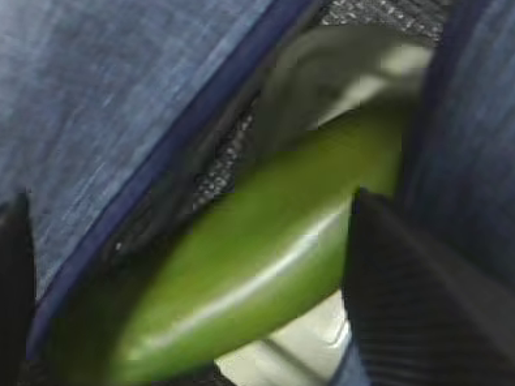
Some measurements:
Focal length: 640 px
Question: how far to strafe and how far to raise or lower to aim at the bag located at [167, 12]
In cm, please. No need to be exact. Don't use digits.
Answer: left: zero centimetres, up: four centimetres

Question: What's the remaining forward stroke to the bag located at [167, 12], in cm? No need to be exact. Don't use digits.
Answer: two centimetres

